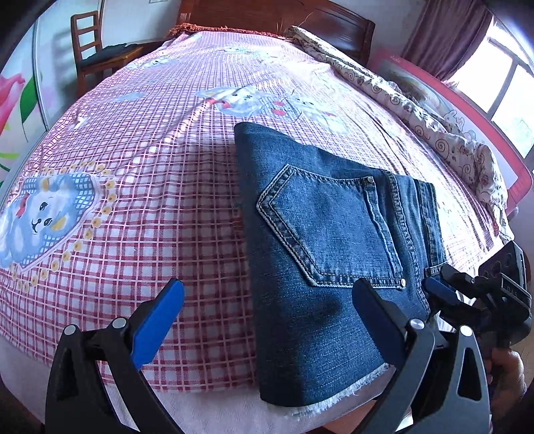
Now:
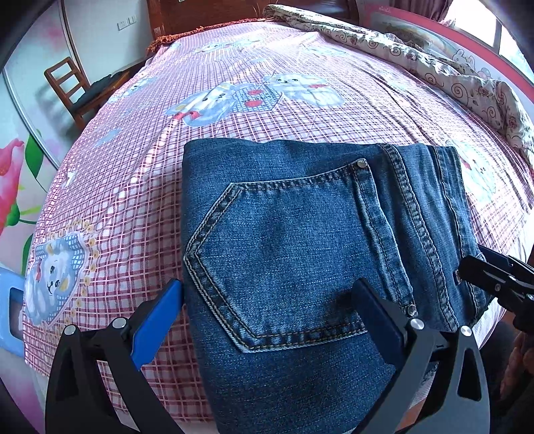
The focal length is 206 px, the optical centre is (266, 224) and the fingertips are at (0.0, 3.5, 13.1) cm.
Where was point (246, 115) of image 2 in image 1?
[273, 119]
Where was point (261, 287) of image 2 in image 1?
[321, 236]
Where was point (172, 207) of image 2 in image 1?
[211, 173]
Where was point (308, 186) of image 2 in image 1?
[336, 184]
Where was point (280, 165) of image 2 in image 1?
[316, 164]
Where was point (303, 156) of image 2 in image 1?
[330, 164]
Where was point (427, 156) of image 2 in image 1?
[413, 186]
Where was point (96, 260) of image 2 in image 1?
[113, 204]
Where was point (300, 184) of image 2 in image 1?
[330, 181]
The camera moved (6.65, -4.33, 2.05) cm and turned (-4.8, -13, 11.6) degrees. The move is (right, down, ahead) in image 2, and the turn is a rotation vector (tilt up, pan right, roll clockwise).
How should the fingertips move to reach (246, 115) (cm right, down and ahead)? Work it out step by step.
In image 1: (273, 119)
Lens distortion: large, but it mostly cancels out here
Without the rotation = (273, 119) rotated by (4.8, 13, -11.6) degrees = (297, 89)
Parallax in x = 297 − 246 = 51 px
Pixels from centre = 297 − 266 = 31 px
Depth = (focal length × move right − pixels from centre × move ahead) / parallax = (206 × 6.65 − 31 × 2.05) / 51 = (1369.9 − 63.55) / 51 = 1306.35 / 51 = 25.6 cm
Right of the camera ≈ -2.8 cm
Down from the camera ≈ -15.1 cm
Offset = (right, down, depth) − fingertips = (-2.8, -15.1, 25.6) − (0.0, 3.5, 13.1) = (-2.8, -18.6, 12.5) cm
Would the fingertips close on that exact spot? no
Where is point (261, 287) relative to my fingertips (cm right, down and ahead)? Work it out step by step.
In image 1: (321, 236)
Lens distortion: small
Without the rotation = (321, 236) rotated by (4.8, 13, -11.6) degrees = (375, 202)
Parallax in x = 375 − 261 = 114 px
Pixels from centre = 375 − 266 = 109 px
Depth = (focal length × move right − pixels from centre × move ahead) / parallax = (206 × 6.65 − 109 × 2.05) / 114 = (1369.9 − 223.45) / 114 = 1146.45 / 114 = 10.1 cm
Right of the camera = (x − centre x) × depth / focal length = (261 − 266) × 10.1 / 206 = -0.2 cm
Down from the camera = (y − centre y) × depth / focal length = (287 − 224) × 10.1 / 206 = 3.1 cm
Offset = (right, down, depth) − fingertips = (-0.2, 3.1, 10.1) − (0.0, 3.5, 13.1) = (-0.2, -0.4, -3.0) cm
Would the fingertips close on that exact spot? maybe
